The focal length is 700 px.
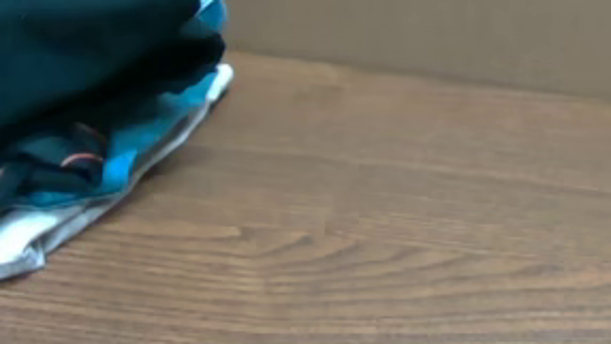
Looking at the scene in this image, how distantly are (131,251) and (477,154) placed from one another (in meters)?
0.24

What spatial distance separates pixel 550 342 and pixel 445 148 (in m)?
0.20

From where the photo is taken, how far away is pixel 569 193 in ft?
1.49

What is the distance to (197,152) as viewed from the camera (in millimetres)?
479

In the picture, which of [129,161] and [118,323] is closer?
[118,323]

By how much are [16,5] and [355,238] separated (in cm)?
20.5

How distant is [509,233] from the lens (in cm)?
41.1

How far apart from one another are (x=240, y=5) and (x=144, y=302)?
328 mm

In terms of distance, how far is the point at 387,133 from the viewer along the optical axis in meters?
0.52

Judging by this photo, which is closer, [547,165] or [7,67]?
[7,67]

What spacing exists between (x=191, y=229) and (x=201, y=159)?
0.08 metres

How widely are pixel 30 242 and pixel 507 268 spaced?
0.25 meters

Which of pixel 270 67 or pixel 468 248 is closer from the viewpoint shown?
pixel 468 248

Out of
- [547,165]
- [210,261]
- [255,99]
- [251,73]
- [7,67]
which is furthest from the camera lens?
[251,73]

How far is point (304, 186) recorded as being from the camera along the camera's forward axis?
44.8cm

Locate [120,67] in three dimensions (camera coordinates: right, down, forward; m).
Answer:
(-0.089, -0.052, 0.365)

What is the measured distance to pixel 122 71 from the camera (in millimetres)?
370

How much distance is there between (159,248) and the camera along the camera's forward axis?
15.38 inches

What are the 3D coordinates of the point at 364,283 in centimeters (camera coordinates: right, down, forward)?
(3.2, 5.9, 37.0)

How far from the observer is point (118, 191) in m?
0.40

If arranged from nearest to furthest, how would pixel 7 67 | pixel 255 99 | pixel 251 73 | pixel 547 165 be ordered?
pixel 7 67 → pixel 547 165 → pixel 255 99 → pixel 251 73

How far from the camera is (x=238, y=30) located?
0.62 meters

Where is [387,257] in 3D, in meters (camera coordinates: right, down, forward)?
(0.047, 0.048, 0.390)
